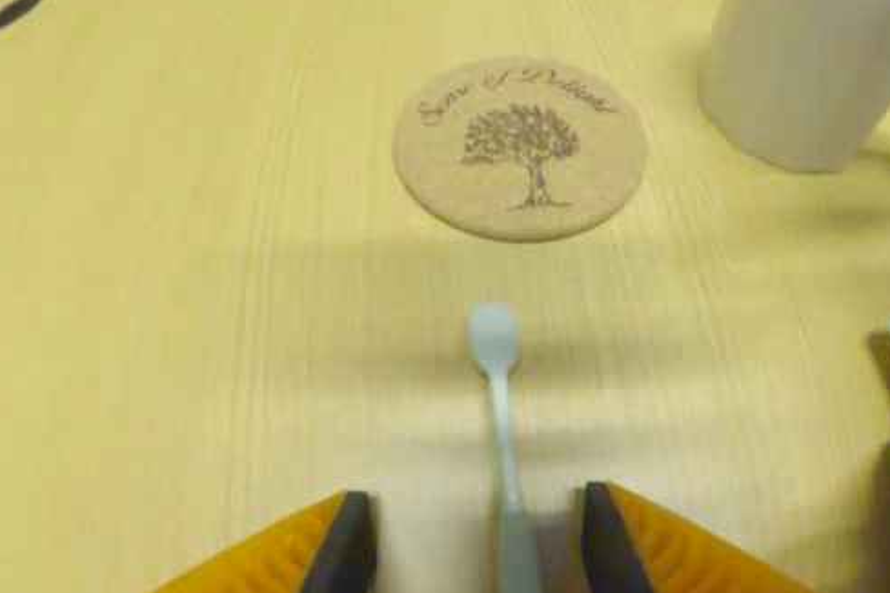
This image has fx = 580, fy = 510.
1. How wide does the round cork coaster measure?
9.4 cm
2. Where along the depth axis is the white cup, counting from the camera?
14.1 cm
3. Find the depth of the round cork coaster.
21.0 cm
